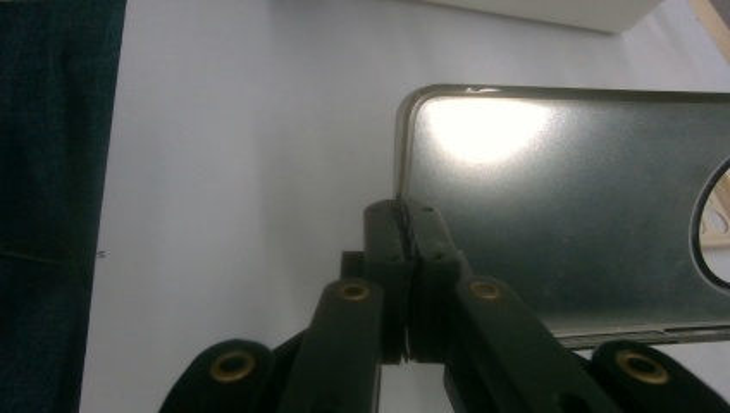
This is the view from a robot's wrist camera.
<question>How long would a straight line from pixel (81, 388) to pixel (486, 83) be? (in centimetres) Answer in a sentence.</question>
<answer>I'd say 27 cm.</answer>
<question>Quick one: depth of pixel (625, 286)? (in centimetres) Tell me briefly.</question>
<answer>Around 16 cm.</answer>
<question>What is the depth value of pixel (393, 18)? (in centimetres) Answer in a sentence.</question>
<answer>I'd estimate 25 cm.</answer>
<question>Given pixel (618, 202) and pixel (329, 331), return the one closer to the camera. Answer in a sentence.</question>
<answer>Pixel (329, 331) is nearer.</answer>
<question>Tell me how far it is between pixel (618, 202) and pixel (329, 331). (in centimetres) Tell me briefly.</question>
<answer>Roughly 15 cm.</answer>
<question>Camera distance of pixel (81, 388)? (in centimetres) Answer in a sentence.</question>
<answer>That's 14 cm.</answer>
